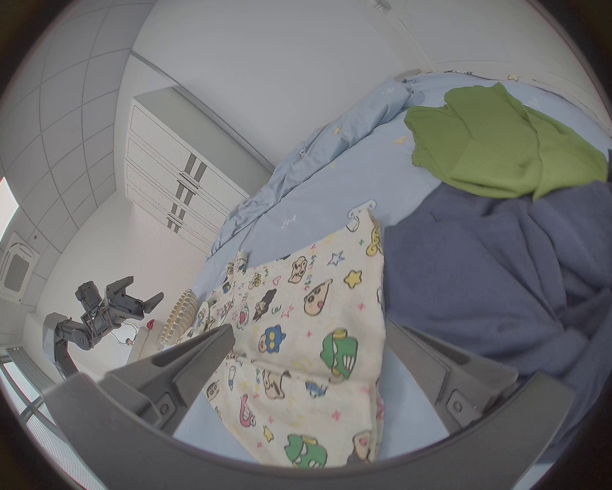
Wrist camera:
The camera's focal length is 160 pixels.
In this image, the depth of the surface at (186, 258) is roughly 88.1 in.
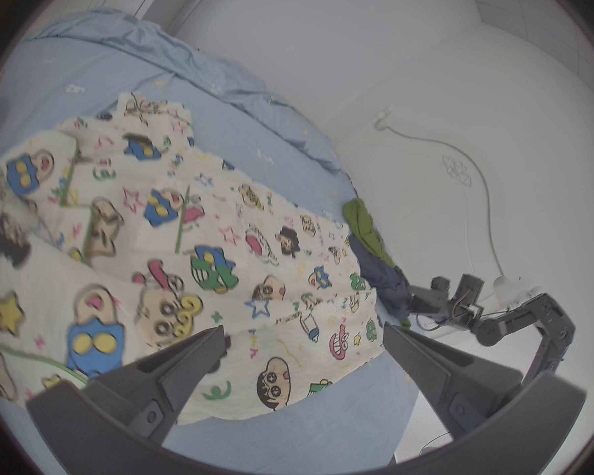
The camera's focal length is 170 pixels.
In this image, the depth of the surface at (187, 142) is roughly 8.1 in.
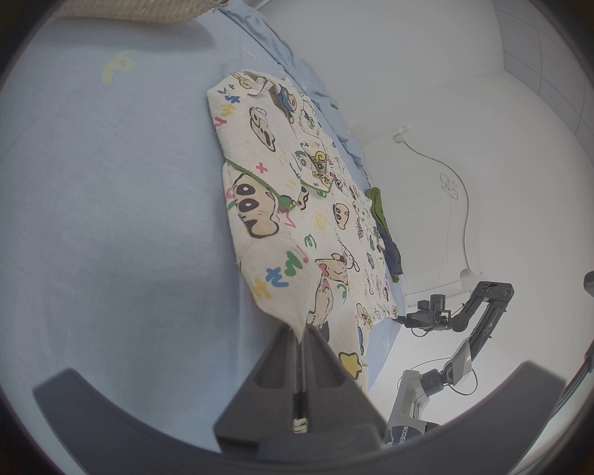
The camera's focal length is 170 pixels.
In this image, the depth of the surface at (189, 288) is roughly 2.5 in.
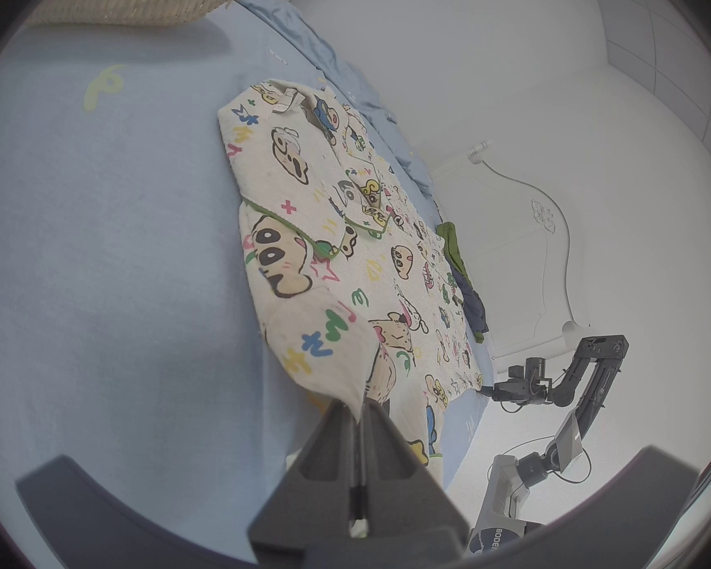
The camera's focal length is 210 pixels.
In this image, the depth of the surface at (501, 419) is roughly 28.4 in.
